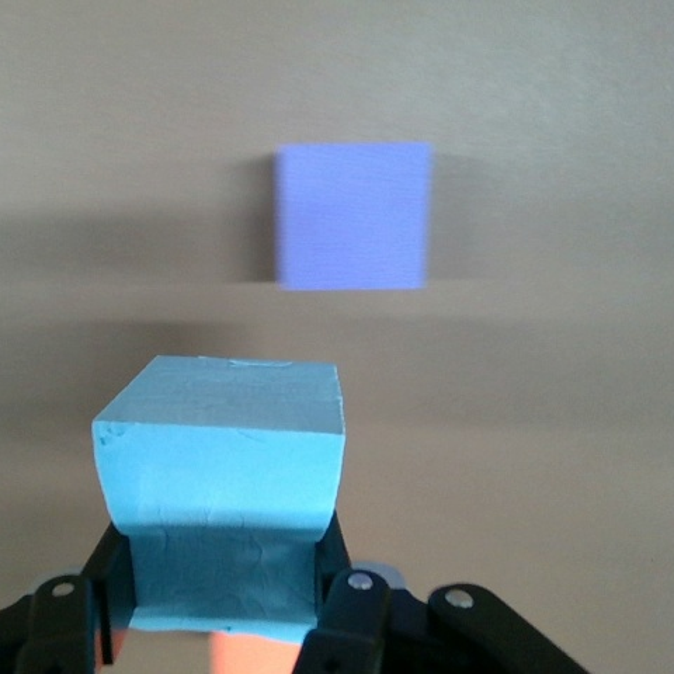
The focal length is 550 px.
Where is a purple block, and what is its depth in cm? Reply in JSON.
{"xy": [353, 216], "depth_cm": 21.0}
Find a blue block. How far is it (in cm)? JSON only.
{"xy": [222, 464], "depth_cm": 13.1}
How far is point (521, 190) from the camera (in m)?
0.259
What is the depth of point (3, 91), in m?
0.254
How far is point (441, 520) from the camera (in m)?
0.315
